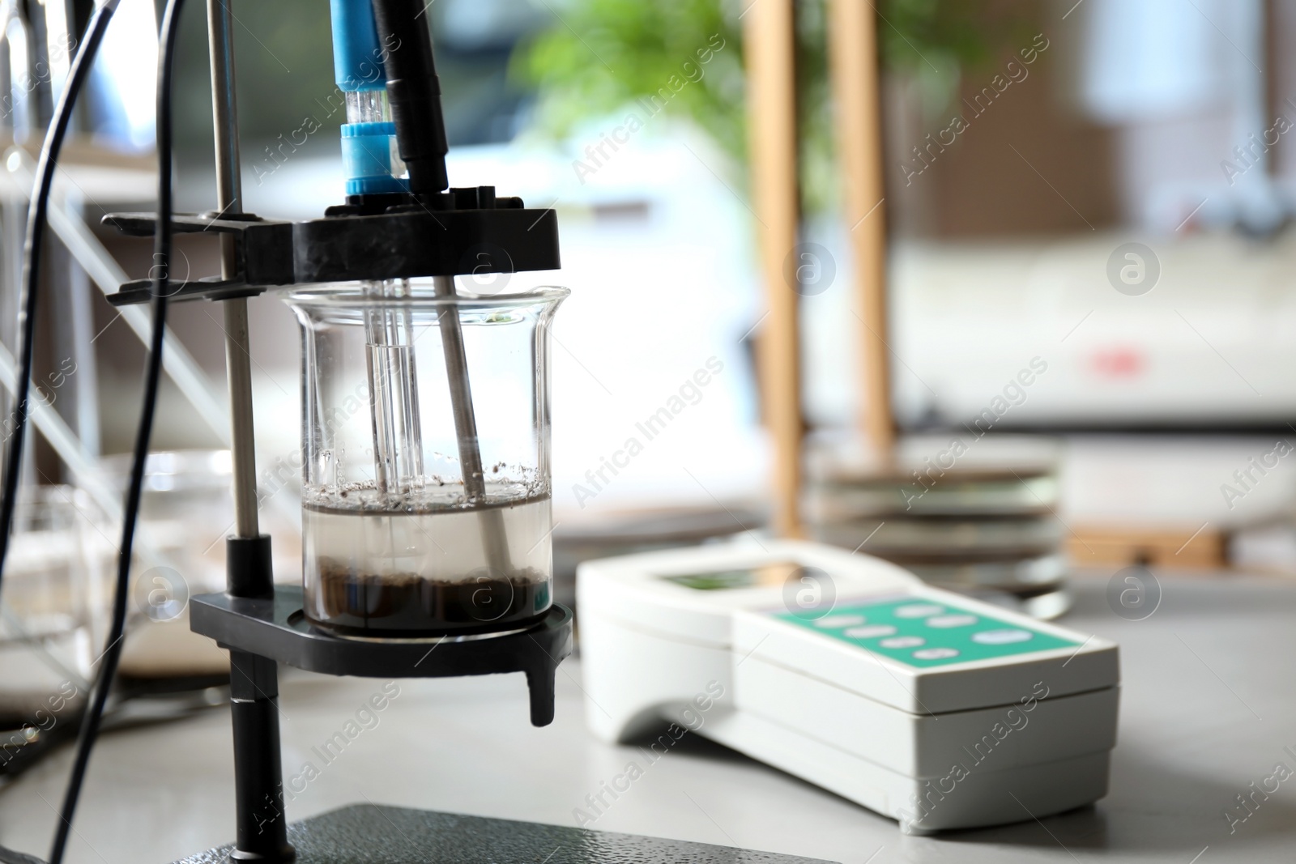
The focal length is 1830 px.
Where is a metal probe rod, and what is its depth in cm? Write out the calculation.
Location: (470, 432)
Edge pixels: (438, 276), (498, 576)
Apparent span = sqrt((498 - 438)^2 + (576 - 276)^2) = 306 px
Real span ≈ 7.1 cm
Distance from the camera = focal length * real span / apparent span = 1830 * 7.1 / 306 = 42.5 cm
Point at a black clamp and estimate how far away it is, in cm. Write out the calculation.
Location: (364, 241)
Edge pixels: (108, 295), (555, 229)
Apparent span = sqrt((555 - 108)^2 + (295 - 229)^2) = 452 px
Real span ≈ 10.0 cm
Distance from the camera = focal length * real span / apparent span = 1830 * 10.0 / 452 = 40.5 cm
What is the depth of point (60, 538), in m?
0.600
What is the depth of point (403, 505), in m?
0.417
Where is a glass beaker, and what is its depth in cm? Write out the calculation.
Location: (424, 459)
Edge pixels: (421, 283), (429, 635)
Apparent span = sqrt((429 - 421)^2 + (635 - 283)^2) = 352 px
Real span ≈ 8.2 cm
Distance from the camera = focal length * real span / apparent span = 1830 * 8.2 / 352 = 42.6 cm
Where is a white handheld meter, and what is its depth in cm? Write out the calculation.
Location: (853, 680)
Edge pixels: (581, 615), (1114, 742)
Apparent span = sqrt((1114 - 581)^2 + (742 - 615)^2) = 548 px
Real span ≈ 14.9 cm
Distance from the camera = focal length * real span / apparent span = 1830 * 14.9 / 548 = 49.8 cm
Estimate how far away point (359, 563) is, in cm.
41.7
